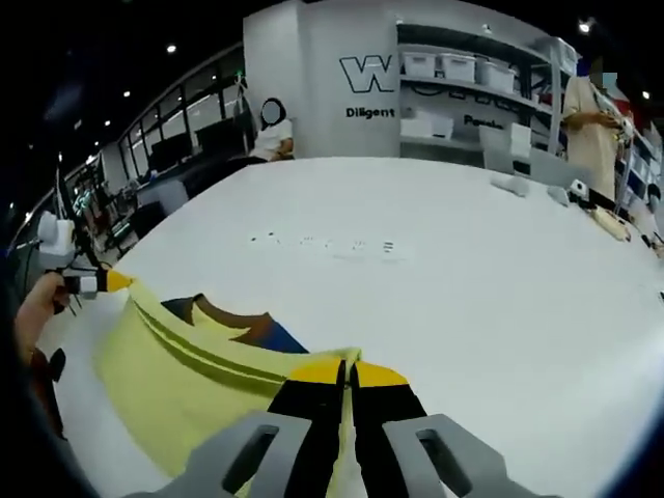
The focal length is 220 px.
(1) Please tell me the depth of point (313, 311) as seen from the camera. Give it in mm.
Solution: 232 mm
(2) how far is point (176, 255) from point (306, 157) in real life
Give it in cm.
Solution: 223.8 cm
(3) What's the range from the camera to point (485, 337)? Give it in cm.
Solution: 18.1 cm
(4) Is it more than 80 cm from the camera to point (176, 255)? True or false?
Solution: false
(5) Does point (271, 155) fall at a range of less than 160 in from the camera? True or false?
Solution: true
